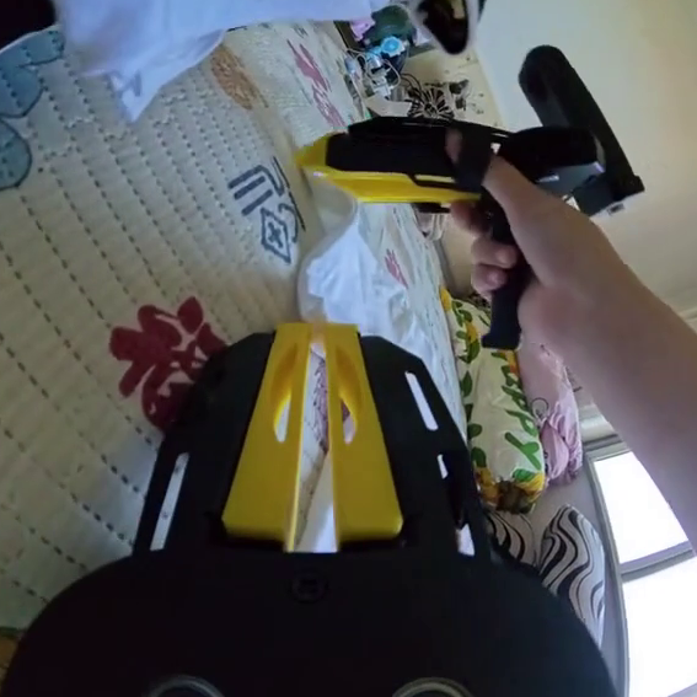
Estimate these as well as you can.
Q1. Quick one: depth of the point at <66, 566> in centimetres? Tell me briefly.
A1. Roughly 6.0 cm from the viewpoint.

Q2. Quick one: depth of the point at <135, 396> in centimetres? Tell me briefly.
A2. Roughly 9.5 cm from the viewpoint.

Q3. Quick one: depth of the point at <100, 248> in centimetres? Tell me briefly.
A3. Roughly 8.9 cm from the viewpoint.

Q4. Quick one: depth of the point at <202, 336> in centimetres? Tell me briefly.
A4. Roughly 12.6 cm from the viewpoint.

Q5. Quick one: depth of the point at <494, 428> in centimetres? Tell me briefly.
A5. Roughly 112.3 cm from the viewpoint.

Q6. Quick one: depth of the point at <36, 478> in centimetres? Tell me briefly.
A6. Roughly 6.0 cm from the viewpoint.

